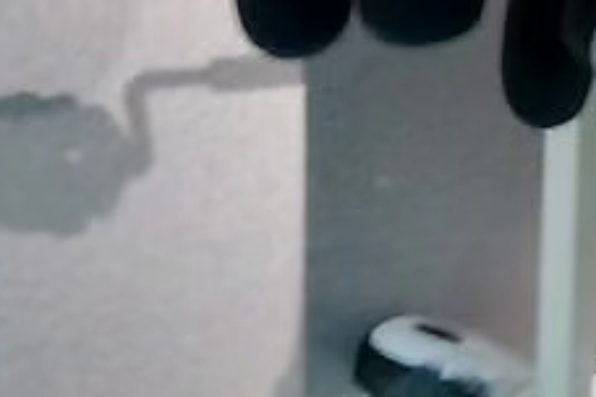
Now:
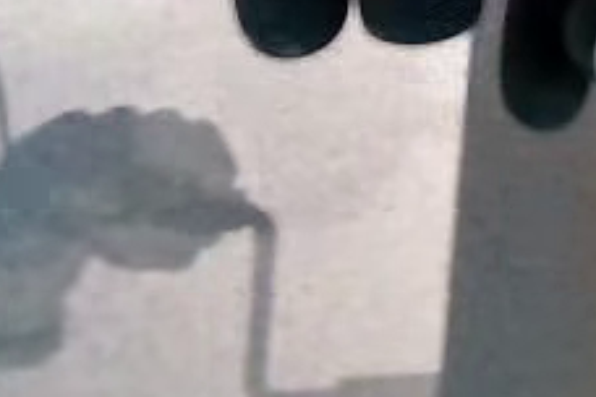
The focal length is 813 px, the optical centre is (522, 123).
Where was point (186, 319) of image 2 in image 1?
out of view
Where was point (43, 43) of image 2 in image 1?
out of view
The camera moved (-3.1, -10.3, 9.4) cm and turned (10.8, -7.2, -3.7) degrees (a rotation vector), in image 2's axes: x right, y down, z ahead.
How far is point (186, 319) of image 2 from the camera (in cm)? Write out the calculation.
In image 1: out of view, so can't triangulate
Estimated depth ≈ 43.2 cm
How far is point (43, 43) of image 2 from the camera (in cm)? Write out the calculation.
In image 1: out of view, so can't triangulate
Estimated depth ≈ 40.7 cm
